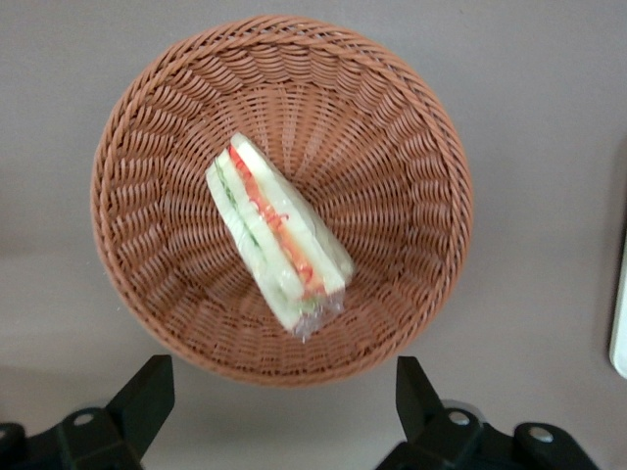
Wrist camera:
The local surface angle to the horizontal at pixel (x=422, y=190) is 64 deg.
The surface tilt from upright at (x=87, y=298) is 90 deg.
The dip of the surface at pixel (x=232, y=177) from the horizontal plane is 45 deg.
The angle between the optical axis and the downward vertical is 17 deg.
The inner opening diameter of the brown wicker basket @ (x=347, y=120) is 0.27 m.
